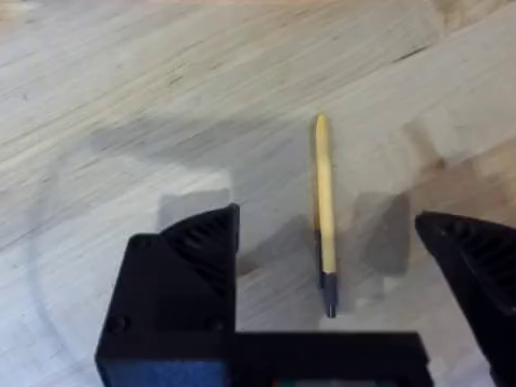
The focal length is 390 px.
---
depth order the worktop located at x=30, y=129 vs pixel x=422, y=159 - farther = pixel x=422, y=159
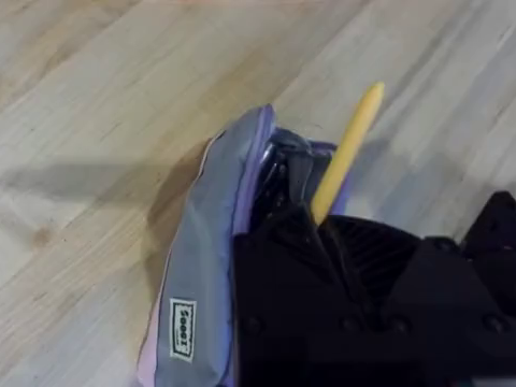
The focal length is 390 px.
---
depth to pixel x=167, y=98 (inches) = 13
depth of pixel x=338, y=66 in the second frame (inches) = 15
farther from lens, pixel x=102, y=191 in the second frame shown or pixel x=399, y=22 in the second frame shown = pixel x=399, y=22 in the second frame shown
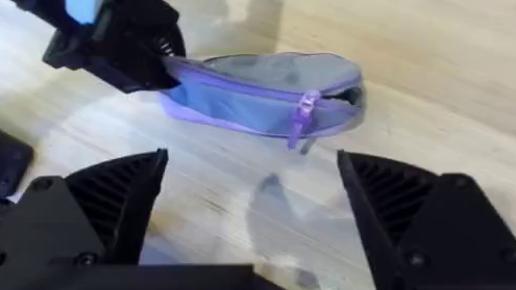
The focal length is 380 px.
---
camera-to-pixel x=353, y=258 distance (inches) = 16
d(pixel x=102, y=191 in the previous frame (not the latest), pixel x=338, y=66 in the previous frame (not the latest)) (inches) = 10
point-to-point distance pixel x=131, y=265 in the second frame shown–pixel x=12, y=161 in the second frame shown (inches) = 5
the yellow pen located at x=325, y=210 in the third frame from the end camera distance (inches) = 11
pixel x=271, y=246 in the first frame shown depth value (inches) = 11
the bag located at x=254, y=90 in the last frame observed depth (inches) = 13
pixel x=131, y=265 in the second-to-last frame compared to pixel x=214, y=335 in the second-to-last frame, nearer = pixel x=214, y=335 in the second-to-last frame
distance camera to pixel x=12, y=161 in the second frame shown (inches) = 11
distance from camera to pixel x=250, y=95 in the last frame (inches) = 13
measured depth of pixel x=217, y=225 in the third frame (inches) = 17
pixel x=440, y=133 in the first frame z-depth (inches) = 12
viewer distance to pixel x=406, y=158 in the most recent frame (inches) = 16
